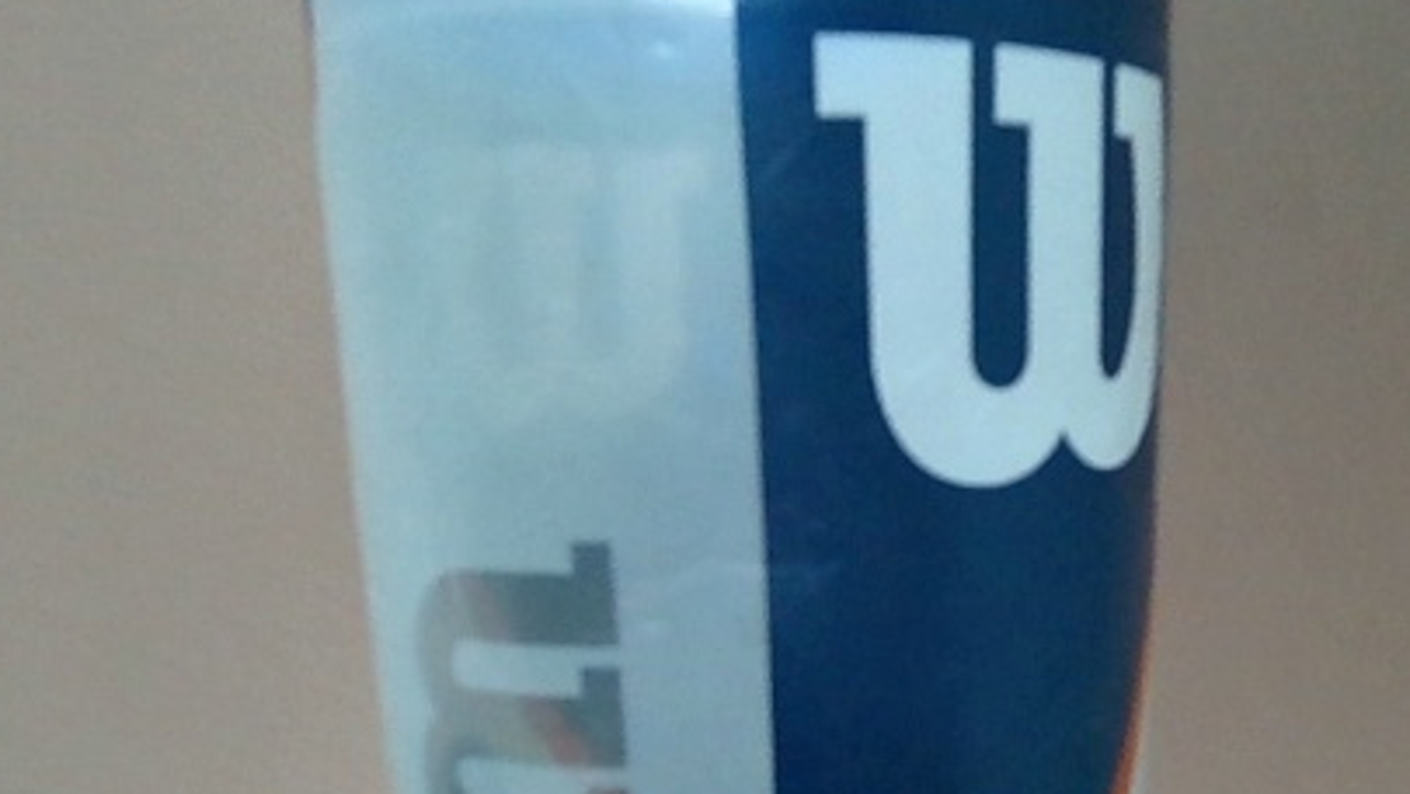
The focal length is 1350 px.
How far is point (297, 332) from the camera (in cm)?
23.1
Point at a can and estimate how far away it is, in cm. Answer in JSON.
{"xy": [743, 531], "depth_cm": 9.4}
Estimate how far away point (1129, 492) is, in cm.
10.7
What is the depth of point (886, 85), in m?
0.089
